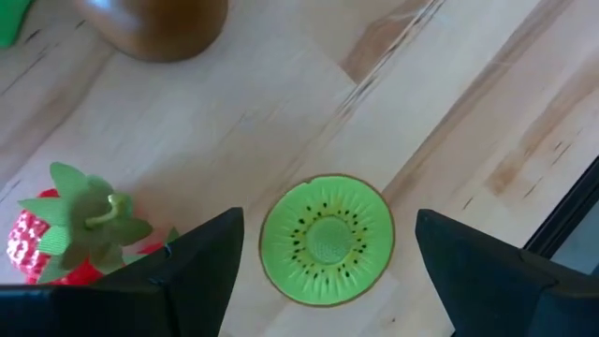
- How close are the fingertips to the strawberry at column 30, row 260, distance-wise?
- 9.7 centimeters
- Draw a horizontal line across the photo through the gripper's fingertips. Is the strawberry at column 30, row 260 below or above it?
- below
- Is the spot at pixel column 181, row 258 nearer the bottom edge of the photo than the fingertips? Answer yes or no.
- yes
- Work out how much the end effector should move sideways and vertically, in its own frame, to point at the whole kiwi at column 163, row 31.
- 5.5 centimeters to the left, 6.5 centimeters up
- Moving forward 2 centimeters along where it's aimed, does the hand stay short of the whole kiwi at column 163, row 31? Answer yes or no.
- no
